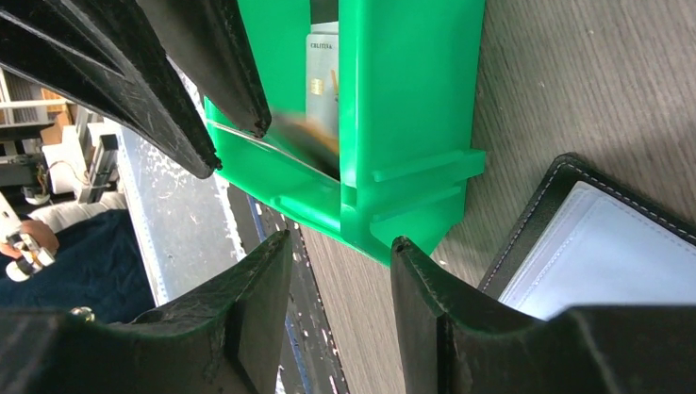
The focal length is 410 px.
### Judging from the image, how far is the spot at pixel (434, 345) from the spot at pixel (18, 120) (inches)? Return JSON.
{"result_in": 162.7}

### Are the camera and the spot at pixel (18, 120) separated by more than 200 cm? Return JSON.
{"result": true}

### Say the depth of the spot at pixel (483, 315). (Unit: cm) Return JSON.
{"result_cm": 7.4}

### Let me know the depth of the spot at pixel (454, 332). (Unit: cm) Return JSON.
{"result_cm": 6.3}

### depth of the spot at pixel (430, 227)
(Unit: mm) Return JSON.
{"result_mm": 171}

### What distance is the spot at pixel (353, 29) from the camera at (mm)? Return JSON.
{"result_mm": 116}

